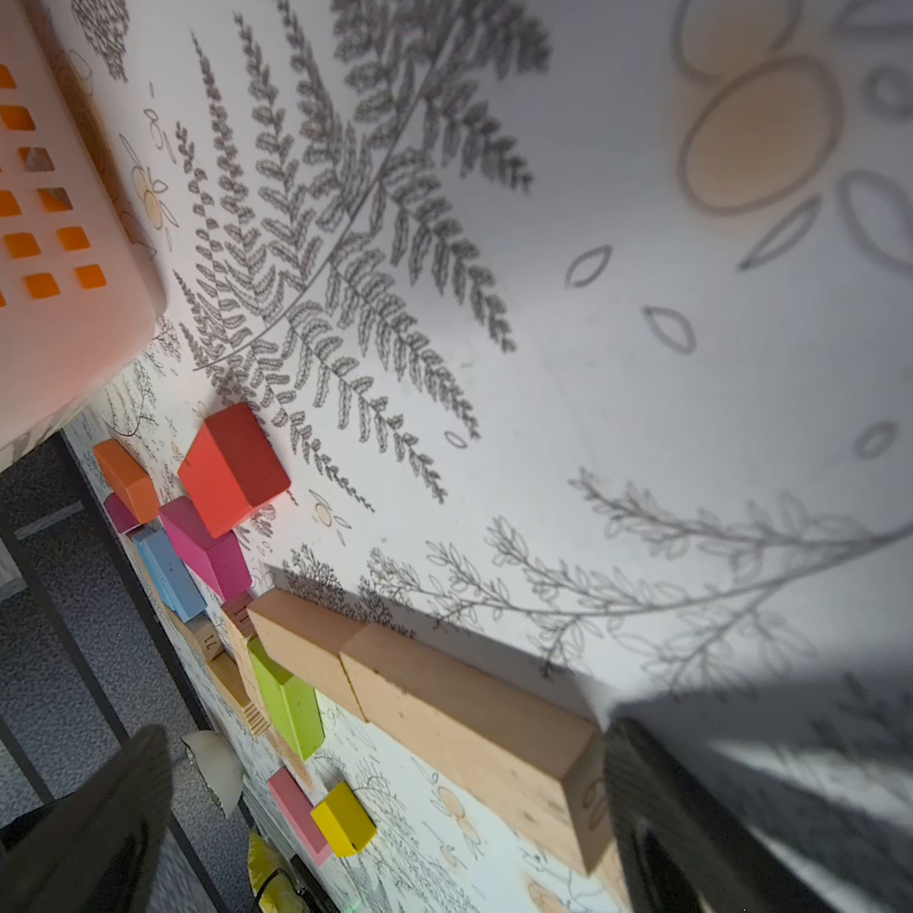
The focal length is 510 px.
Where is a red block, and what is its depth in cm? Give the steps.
Location: (231, 470)
Edge pixels: (204, 423), (253, 513)
Apparent span = sqrt((253 - 204)**2 + (513 - 423)**2) = 102 px
Physical span ~ 3.0 cm
Depth = focal length * physical span / apparent span = 510 * 3.0 / 102 = 15.0 cm
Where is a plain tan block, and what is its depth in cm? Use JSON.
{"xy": [515, 749], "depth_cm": 10.4}
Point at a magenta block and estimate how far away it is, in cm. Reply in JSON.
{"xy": [211, 556], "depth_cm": 22.9}
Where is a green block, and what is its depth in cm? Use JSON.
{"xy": [292, 714], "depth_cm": 23.8}
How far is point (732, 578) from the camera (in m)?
0.069
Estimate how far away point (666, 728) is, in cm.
8.9
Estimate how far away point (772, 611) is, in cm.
6.7
